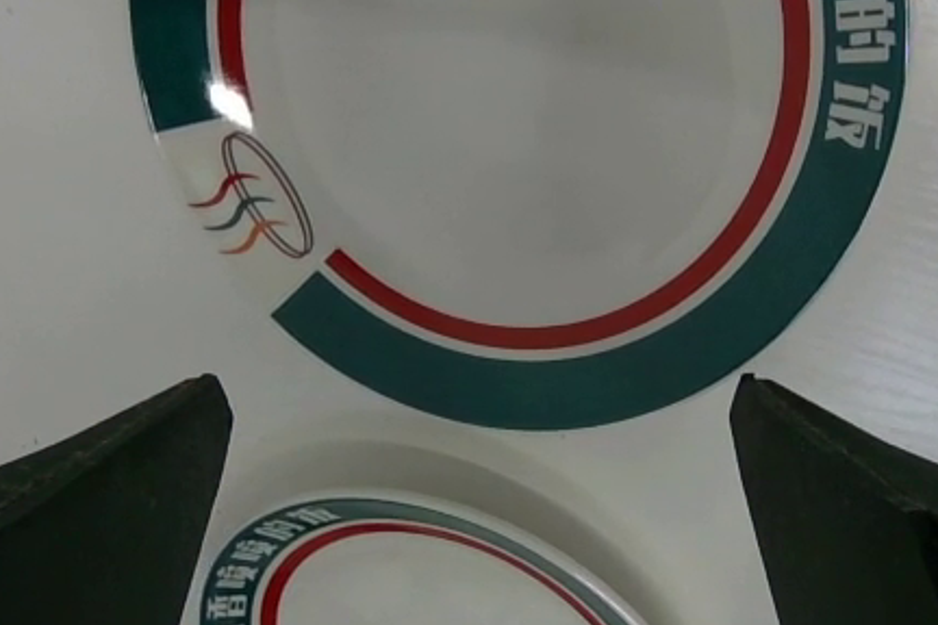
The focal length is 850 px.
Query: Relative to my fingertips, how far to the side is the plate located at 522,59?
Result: Right by 0.010 meters
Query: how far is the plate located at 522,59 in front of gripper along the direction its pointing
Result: About 0.105 meters
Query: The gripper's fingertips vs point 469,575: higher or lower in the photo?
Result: Higher
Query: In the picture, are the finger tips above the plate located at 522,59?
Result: No
